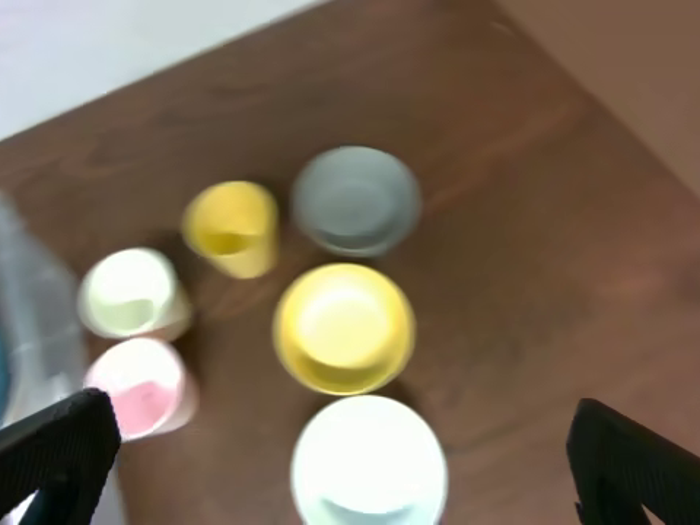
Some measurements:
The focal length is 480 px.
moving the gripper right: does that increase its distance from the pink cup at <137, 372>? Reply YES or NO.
YES.

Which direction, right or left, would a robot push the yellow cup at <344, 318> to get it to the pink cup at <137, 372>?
Left.

